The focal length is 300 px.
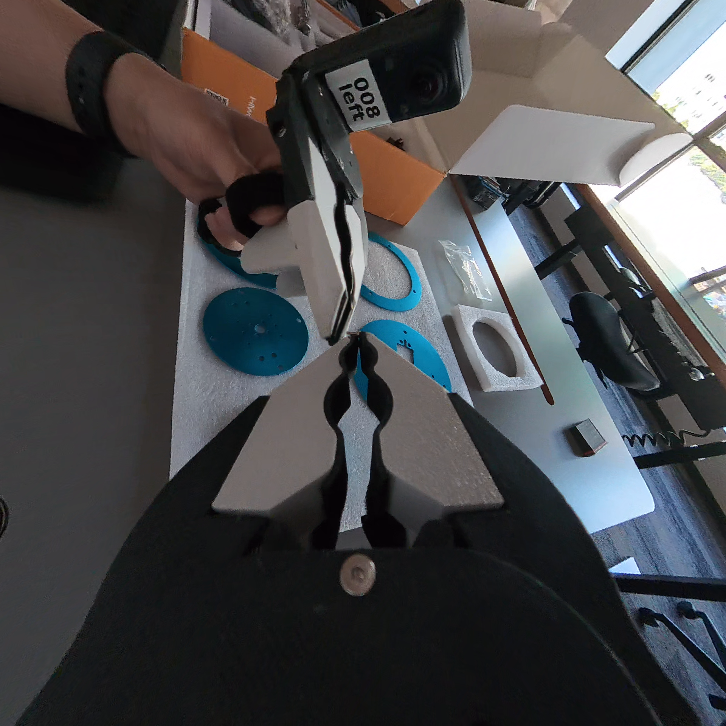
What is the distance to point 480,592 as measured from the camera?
48mm

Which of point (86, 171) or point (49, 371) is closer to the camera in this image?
point (49, 371)

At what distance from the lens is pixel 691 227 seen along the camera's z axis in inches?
103.15

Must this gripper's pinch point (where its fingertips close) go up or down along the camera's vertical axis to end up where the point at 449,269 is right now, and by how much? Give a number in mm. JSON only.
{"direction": "up", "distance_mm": 126}

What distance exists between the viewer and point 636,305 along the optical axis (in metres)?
1.112

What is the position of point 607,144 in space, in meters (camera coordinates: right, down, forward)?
(0.310, -0.277, 0.386)

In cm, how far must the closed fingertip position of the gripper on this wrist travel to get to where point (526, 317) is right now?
46.1

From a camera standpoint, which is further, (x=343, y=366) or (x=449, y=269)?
(x=449, y=269)

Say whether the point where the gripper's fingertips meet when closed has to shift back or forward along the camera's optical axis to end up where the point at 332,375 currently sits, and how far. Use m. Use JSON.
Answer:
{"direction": "back", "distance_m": 0.048}

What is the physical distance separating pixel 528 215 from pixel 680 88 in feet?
4.943

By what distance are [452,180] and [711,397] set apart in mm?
1016

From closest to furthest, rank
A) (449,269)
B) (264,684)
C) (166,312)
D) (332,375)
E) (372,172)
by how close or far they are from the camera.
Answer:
(264,684) < (332,375) < (166,312) < (372,172) < (449,269)

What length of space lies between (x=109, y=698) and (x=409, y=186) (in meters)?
0.444

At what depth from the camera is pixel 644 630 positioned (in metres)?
1.315

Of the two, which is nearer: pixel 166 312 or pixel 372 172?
pixel 166 312

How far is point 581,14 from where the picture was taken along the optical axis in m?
3.172

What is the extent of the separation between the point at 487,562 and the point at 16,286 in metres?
0.268

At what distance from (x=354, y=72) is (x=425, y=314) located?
0.232 metres

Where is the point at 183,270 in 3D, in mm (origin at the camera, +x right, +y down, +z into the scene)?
(-135, -70, 229)

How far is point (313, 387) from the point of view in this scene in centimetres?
9.9

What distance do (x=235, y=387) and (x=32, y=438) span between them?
0.325 ft

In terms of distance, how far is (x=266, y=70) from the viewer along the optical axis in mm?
364

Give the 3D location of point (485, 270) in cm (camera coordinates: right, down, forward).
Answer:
(20.7, -15.6, 51.5)

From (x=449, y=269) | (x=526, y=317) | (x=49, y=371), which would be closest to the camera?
(x=49, y=371)

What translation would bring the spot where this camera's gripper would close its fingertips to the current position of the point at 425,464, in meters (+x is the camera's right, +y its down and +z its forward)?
(0.017, 0.038, -0.080)

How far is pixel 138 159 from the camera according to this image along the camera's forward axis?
262mm

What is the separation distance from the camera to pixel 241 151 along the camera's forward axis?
18.6 centimetres
